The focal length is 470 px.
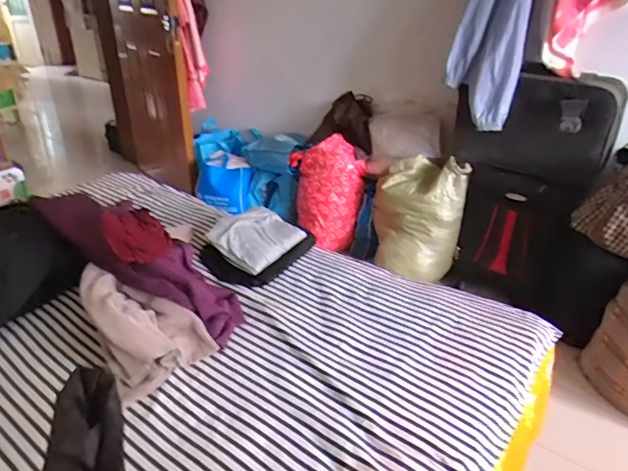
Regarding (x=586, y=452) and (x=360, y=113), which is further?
(x=360, y=113)

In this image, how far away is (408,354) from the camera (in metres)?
0.942

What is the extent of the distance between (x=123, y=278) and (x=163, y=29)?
150.5 cm

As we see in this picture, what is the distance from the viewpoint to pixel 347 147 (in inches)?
75.58

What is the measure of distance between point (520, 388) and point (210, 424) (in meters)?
0.571

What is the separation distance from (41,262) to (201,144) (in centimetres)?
142.1

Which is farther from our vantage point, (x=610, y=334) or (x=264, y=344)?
(x=610, y=334)

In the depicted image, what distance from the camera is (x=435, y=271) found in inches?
74.01

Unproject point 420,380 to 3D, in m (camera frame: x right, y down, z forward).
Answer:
(0.203, 0.275, 0.894)

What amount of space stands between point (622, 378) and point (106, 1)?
110.10 inches

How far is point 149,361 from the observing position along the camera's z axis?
852mm

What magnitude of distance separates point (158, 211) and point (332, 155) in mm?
750

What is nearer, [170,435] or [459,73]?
[170,435]

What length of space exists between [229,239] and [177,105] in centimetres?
138.2

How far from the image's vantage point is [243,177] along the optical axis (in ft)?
7.258

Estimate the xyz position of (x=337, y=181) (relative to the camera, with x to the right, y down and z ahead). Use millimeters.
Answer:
(97, -224, 1930)

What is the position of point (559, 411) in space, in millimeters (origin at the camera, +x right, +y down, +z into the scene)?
(758, 544, 1451)

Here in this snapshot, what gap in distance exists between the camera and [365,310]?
1.054 metres

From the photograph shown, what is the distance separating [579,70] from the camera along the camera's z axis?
1386mm

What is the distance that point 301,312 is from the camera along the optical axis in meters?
1.065

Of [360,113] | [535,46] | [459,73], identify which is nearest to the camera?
[535,46]

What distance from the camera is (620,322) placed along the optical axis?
4.416ft

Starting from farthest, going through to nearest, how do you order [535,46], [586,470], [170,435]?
[535,46] → [586,470] → [170,435]
